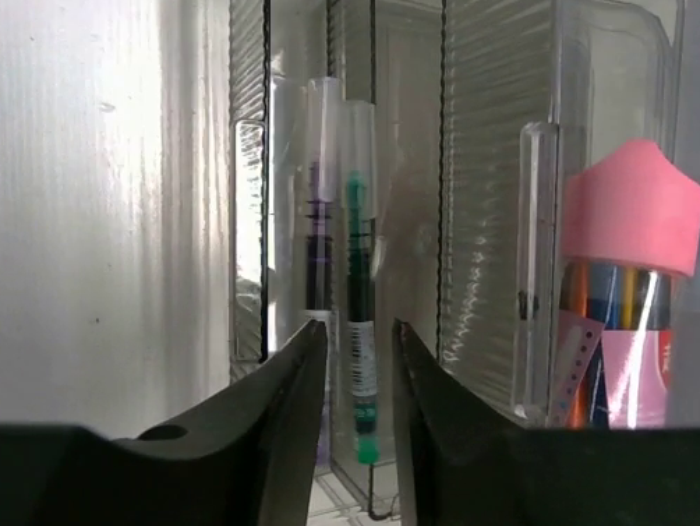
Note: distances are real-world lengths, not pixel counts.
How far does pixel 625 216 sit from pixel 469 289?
52 millimetres

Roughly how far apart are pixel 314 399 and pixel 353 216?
9.0 cm

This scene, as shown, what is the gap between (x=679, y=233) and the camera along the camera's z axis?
15.6 centimetres

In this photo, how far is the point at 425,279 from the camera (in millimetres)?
291

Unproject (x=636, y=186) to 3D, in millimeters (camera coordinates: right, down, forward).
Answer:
(86, -23, 159)

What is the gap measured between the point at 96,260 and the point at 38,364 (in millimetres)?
49

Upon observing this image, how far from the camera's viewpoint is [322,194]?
7.94 inches

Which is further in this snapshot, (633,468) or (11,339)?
(11,339)

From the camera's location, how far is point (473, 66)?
0.156 m

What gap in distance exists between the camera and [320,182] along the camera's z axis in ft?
0.661

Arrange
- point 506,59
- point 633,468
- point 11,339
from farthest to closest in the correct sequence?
point 11,339
point 506,59
point 633,468

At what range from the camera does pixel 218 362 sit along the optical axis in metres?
0.260

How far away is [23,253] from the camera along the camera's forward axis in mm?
227

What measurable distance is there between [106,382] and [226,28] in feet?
0.544

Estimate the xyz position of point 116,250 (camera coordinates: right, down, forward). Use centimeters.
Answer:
(-10.0, -0.5, 23.9)

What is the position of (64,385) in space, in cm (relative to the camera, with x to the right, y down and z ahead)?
(-12.1, 5.2, 23.6)

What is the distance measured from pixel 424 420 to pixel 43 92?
216 millimetres

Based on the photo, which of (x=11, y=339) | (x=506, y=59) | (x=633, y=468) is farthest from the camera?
(x=11, y=339)

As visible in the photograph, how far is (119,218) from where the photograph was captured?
0.239m

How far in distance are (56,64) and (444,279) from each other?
0.587ft

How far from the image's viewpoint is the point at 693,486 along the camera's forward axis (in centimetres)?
3.0

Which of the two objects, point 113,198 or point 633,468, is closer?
point 633,468

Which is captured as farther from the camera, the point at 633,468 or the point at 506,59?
the point at 506,59
